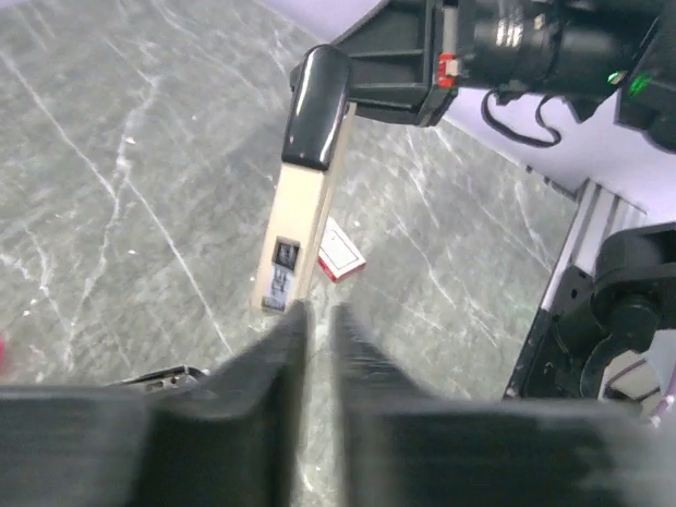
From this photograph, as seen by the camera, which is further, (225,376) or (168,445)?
(225,376)

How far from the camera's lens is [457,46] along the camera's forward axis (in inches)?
10.33

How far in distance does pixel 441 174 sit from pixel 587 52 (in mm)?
317

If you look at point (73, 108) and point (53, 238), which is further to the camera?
point (73, 108)

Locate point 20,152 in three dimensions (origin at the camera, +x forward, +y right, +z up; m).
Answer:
(0.448, -0.303, 0.097)

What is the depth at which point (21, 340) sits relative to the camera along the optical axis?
0.352 meters

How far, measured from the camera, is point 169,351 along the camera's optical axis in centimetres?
37.7

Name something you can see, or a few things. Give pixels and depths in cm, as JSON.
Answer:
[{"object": "tabletop", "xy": [44, 155], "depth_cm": 45.2}, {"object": "stapler", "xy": [300, 209], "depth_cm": 24.0}]

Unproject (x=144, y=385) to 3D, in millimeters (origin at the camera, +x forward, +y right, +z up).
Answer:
(348, -143, -98)

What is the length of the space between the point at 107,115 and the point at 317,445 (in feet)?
1.316

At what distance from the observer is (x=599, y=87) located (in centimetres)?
28.7

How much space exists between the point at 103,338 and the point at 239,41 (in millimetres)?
449

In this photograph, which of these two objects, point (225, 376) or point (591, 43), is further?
point (591, 43)

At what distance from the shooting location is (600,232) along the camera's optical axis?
1.975 ft

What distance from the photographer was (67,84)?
513 mm

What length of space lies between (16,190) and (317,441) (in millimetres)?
347

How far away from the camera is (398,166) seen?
57.7cm

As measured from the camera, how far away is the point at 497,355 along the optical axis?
455mm
